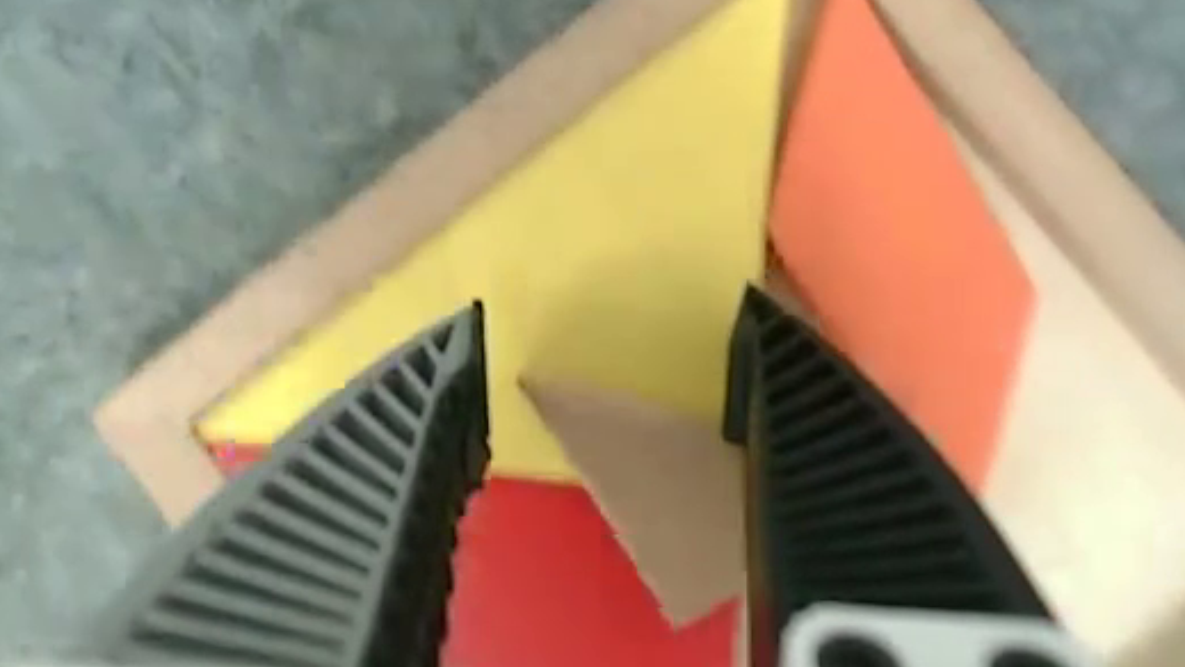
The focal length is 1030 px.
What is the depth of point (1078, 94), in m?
0.139
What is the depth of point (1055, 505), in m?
0.138
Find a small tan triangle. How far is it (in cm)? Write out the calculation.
Location: (658, 469)
Endpoints: (599, 506), (717, 433)
Span in the image = sqrt((717 - 599)^2 + (506 - 433)^2) = 139 px
Actual span: about 1.8 cm
Depth = focal length * actual span / span in the image = 1030 * 1.8 / 139 = 13.3 cm
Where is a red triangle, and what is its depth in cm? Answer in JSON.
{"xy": [567, 661], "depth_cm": 13.2}
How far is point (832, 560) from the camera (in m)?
0.086
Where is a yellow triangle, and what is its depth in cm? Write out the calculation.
Location: (608, 256)
Endpoints: (487, 195), (649, 399)
Span in the image = sqrt((649 - 487)^2 + (399 - 195)^2) = 260 px
Actual span: about 3.3 cm
Depth = focal length * actual span / span in the image = 1030 * 3.3 / 260 = 13.1 cm
